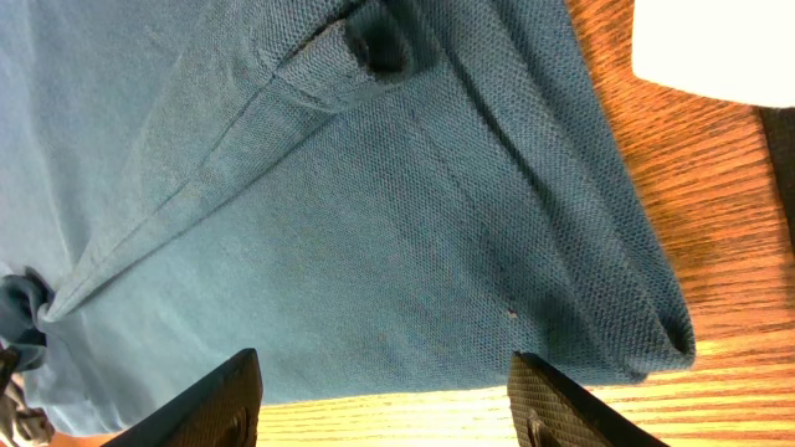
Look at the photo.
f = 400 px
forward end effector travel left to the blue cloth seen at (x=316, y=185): 5.7 cm
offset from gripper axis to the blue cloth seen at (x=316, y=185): left: 2.6 cm, up: 2.6 cm
